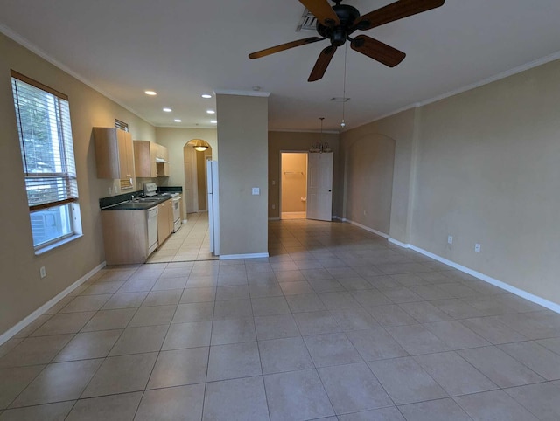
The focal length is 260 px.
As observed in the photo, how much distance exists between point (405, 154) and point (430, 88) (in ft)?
4.55

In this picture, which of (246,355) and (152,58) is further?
(152,58)

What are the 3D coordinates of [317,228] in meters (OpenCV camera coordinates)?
(0.98, 0.47, 6.91)

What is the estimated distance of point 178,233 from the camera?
623 cm

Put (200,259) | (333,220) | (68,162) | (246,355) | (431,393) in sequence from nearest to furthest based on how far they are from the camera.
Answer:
(431,393), (246,355), (68,162), (200,259), (333,220)

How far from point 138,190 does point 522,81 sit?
655 cm

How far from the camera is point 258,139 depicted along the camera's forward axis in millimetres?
4207

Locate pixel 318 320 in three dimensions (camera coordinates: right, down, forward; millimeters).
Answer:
(386, 1097, 2611)

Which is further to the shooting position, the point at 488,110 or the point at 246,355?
the point at 488,110

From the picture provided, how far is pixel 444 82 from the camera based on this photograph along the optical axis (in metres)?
3.59

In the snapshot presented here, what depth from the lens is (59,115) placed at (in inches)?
122

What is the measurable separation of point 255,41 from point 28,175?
2557 mm

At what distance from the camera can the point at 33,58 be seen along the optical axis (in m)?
2.66

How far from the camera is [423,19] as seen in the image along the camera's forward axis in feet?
6.92

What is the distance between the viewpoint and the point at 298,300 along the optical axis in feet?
9.88

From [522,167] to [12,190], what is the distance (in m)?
5.29

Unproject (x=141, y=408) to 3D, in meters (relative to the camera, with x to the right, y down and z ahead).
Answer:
(-0.86, 1.23, 1.63)

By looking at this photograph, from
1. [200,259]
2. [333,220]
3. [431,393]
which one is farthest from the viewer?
[333,220]

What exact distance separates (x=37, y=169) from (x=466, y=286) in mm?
5171

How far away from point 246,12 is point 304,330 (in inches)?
108

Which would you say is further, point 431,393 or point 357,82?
point 357,82

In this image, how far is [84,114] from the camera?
140 inches

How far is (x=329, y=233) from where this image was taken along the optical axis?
6.34 meters
